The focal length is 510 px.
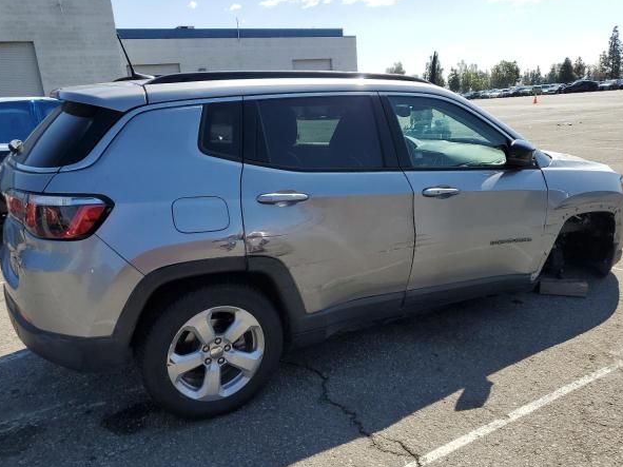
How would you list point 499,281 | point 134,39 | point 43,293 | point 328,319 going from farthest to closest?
point 134,39 > point 499,281 > point 328,319 > point 43,293

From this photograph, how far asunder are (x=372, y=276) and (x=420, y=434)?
96 centimetres

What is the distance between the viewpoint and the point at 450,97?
11.8 feet

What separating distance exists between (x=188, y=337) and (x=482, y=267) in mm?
2099

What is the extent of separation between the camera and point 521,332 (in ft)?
12.6

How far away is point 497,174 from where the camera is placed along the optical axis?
3.60 m

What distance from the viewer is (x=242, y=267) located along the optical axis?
2.76 m

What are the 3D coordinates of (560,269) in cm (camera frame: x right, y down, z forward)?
(224, 32, 463)

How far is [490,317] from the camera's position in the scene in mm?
4107

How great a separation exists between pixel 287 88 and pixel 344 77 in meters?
0.49

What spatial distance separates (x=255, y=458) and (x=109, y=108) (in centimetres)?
192

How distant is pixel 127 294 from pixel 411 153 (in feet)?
6.41

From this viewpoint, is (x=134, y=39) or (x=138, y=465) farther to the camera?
(x=134, y=39)

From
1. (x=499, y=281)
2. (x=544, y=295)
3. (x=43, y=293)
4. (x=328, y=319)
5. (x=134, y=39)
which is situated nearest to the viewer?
(x=43, y=293)

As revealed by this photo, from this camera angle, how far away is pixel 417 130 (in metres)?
3.64

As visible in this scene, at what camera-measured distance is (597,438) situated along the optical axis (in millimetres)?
2647

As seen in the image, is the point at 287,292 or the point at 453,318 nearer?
the point at 287,292

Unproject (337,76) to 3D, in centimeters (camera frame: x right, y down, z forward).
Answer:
(17, -102, 338)

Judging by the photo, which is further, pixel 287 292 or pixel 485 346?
pixel 485 346

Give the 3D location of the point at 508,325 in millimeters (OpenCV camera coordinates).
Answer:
(1521, 708, 3957)

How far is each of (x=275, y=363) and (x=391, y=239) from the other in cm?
103

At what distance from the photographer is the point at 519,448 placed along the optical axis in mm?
2590

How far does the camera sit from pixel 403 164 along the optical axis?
10.8 ft
